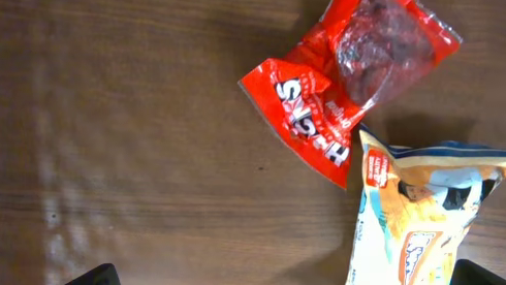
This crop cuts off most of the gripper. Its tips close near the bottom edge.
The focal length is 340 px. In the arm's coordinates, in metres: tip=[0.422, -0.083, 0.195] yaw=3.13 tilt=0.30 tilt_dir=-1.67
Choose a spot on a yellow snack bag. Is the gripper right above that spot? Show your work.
Yellow snack bag: pixel (422, 245)
Spot straight below the gripper: (280, 164)
Gap right in the picture: about 0.105 m
Gap up in the picture: about -0.051 m
Picture right, in the arm's axes = (cos(yaw), sin(yaw)) = (cos(3.13), sin(3.13)) = (-1.000, 0.012)
Picture up, in the arm's axes = (-sin(yaw), cos(yaw)) = (-0.012, -1.000)
Move = gap right * picture right + gap up * picture up = 0.105 * (-1.000, 0.012) + (-0.051) * (-0.012, -1.000) = (-0.104, 0.052) m
Target = tip + move = (0.422, -0.083) + (-0.104, 0.052) = (0.318, -0.031) m
Distance to move = sqrt((-0.104)^2 + 0.052^2) = 0.116 m
Lined up (within 0.02 m)? 0.116 >= 0.02, so no
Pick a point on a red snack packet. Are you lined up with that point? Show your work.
Red snack packet: pixel (349, 68)
Spot straight below the gripper: (280, 164)
Gap right in the picture: about 0.050 m
Gap up in the picture: about 0.079 m
Picture right, in the arm's axes = (cos(yaw), sin(yaw)) = (cos(3.13), sin(3.13)) = (-1.000, 0.012)
Picture up, in the arm's axes = (-sin(yaw), cos(yaw)) = (-0.012, -1.000)
Move = gap right * picture right + gap up * picture up = 0.050 * (-1.000, 0.012) + 0.079 * (-0.012, -1.000) = (-0.051, -0.078) m
Target = tip + move = (0.422, -0.083) + (-0.051, -0.078) = (0.371, -0.161) m
Distance to move = sqrt((-0.051)^2 + (-0.078)^2) = 0.093 m
Lined up (within 0.02 m)? 0.093 >= 0.02, so no
